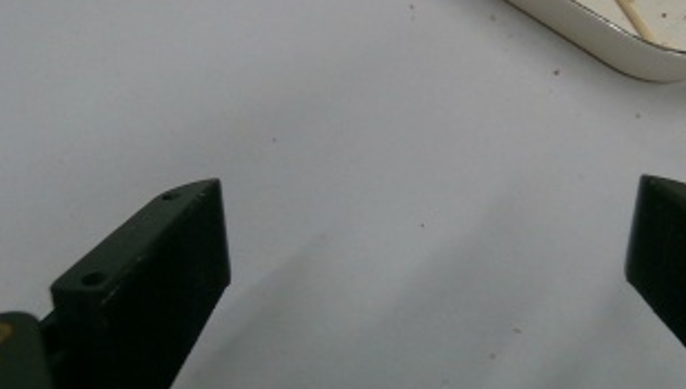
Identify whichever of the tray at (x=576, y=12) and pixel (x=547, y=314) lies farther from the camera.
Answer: The tray at (x=576, y=12).
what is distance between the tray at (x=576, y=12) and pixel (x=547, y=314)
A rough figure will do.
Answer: Approximately 10 cm.
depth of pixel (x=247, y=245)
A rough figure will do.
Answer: Approximately 13 cm.
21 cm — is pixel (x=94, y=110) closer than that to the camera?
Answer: Yes.
